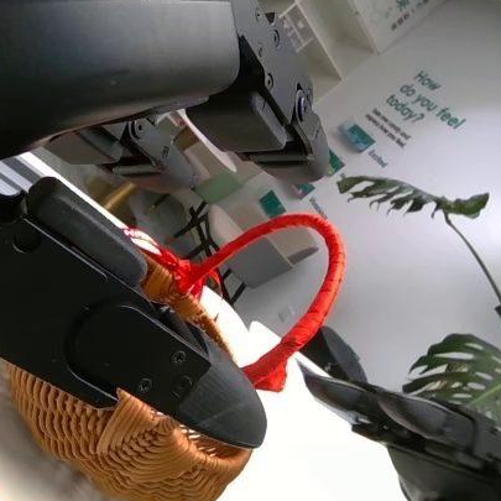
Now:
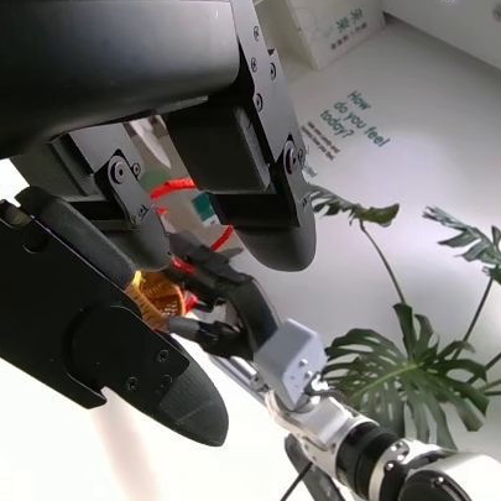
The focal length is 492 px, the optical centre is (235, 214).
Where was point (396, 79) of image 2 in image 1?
[467, 54]
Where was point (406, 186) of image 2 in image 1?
[486, 169]
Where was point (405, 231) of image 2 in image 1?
[492, 219]
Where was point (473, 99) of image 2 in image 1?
out of view
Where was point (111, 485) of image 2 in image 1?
out of view
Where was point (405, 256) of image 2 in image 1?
[494, 246]
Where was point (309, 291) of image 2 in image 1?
[391, 288]
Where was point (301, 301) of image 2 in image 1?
[382, 299]
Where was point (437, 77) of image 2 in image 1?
out of view
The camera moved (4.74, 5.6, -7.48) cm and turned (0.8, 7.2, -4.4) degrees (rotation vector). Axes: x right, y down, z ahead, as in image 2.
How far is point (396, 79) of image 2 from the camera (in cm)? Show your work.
In image 1: (467, 54)
Lens distortion: small
Corrected for the turn = (467, 54) rotated by (-0.8, -7.2, 4.4) degrees = (405, 84)
Parallax in x = 405 - 396 = 9 px, too small to triangulate
Depth ≈ 356.4 cm
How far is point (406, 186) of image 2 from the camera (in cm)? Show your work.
In image 1: (486, 169)
Lens distortion: small
Corrected for the turn = (486, 169) rotated by (-0.8, -7.2, 4.4) degrees = (415, 194)
Parallax in x = 415 - 406 = 9 px, too small to triangulate
Depth ≈ 301.8 cm
